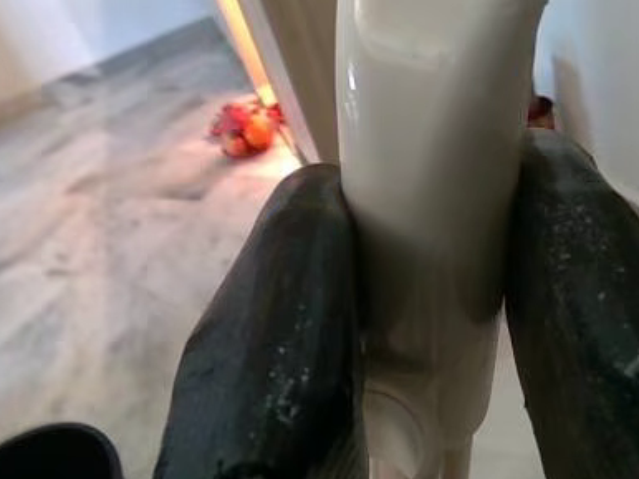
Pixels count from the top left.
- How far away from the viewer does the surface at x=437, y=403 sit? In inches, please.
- Approx. 4 in
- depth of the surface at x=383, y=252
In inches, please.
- Approx. 3 in
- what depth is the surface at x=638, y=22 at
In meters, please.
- Approx. 0.89 m
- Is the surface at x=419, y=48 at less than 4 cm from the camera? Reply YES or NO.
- NO
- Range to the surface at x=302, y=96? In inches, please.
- Approx. 49 in
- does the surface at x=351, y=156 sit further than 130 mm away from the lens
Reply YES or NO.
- NO
